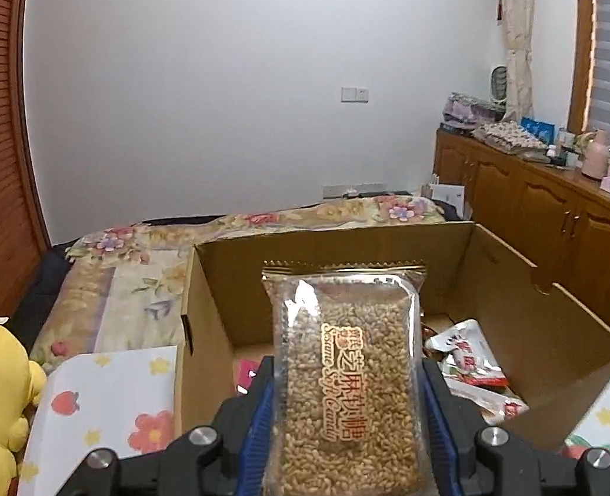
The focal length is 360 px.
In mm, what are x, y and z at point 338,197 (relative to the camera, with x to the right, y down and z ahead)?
(210, -320, 2289)

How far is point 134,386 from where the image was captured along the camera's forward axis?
0.323m

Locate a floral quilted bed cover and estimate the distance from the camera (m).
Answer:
(132, 266), 1.035 m

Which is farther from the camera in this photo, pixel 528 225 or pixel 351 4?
pixel 351 4

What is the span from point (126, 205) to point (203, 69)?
890 mm

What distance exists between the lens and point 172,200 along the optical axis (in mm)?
2029

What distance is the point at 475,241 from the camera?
14.83 inches

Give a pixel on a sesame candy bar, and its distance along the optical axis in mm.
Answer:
[349,384], 105 mm

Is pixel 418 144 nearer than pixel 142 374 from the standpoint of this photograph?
No

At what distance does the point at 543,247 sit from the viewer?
4.667 ft

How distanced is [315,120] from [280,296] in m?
2.040

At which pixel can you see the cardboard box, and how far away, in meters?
(532, 331), 0.286 meters

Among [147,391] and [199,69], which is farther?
[199,69]

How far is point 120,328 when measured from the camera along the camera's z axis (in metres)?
0.769

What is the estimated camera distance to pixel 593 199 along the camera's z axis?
1.107 meters

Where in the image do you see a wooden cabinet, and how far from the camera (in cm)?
(543, 202), 139.0 cm

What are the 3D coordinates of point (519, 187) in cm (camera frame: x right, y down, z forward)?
(104.5, -31.9, 154.6)

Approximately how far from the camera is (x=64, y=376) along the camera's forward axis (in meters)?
0.324

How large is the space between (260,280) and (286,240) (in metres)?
0.048

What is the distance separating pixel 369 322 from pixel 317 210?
129.4cm

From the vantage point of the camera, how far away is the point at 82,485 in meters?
0.057
